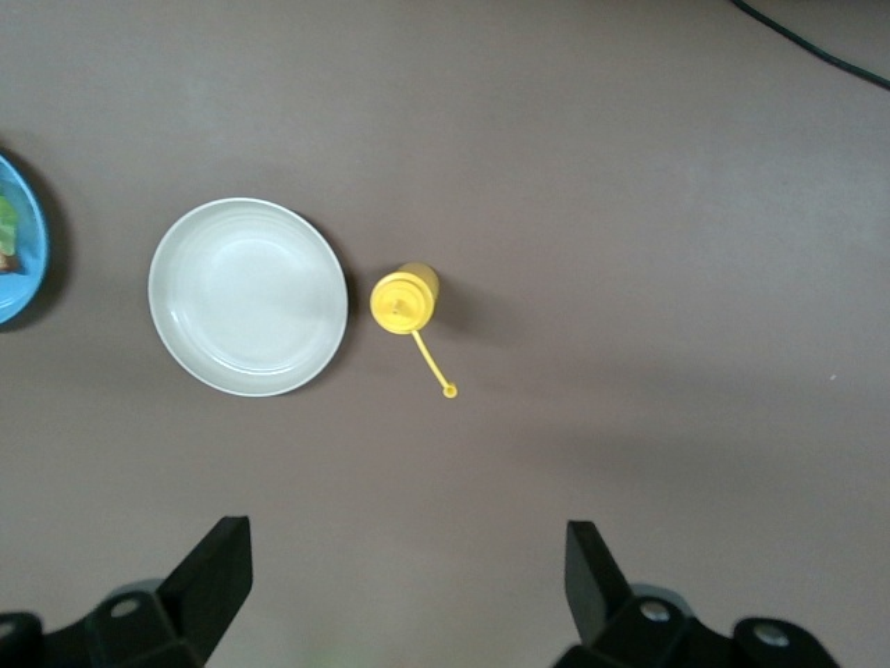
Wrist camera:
The side of the gripper that the plate located at (248, 302) is on is the left.
The plate located at (248, 302) lies ahead of the gripper tips, along the gripper axis, by 394 mm.
Seen from the wrist camera, the plate located at (248, 302) sits off the gripper axis vertically, at 49 mm up.
